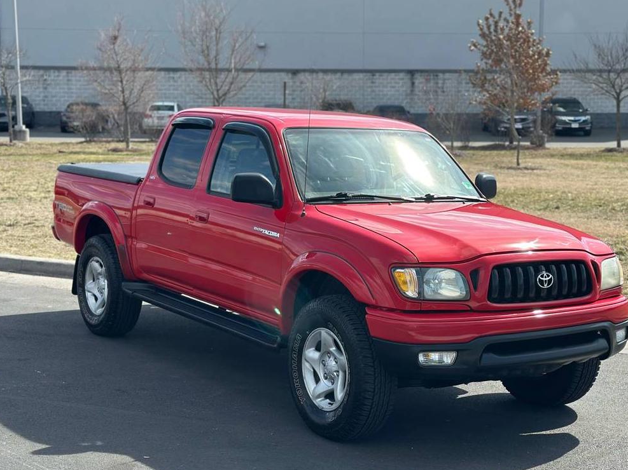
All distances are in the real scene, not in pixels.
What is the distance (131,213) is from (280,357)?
5.52 feet

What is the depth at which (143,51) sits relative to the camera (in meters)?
44.1

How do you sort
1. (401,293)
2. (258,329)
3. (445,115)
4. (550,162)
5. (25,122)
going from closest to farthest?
(401,293) → (258,329) → (550,162) → (445,115) → (25,122)

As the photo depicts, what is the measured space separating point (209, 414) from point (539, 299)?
7.11 feet

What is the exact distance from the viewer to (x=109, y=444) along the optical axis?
5.14m

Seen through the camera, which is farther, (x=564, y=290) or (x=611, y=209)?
(x=611, y=209)

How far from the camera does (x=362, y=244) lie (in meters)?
5.03

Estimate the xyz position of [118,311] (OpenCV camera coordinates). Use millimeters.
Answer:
(-1612, 630, 7468)

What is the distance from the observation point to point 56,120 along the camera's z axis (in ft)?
161

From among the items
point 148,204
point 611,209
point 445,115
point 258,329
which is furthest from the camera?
point 445,115

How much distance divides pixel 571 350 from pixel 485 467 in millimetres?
816

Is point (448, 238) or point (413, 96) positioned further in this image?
point (413, 96)

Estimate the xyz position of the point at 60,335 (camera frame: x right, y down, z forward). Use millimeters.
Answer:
(-2152, 857, 7727)

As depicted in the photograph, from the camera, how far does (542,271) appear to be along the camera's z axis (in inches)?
198

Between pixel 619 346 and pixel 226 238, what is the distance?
2639mm

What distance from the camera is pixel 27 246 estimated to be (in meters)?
11.7

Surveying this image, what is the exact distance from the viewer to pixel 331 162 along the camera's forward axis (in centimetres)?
610

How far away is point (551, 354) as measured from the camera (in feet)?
16.4

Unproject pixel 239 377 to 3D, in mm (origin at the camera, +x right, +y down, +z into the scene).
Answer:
(-540, 1036, 6585)

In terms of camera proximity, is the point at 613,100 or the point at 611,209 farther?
the point at 613,100

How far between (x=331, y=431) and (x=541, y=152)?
29.4 meters

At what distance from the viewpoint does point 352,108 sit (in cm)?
4240

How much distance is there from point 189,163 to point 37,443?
252 centimetres
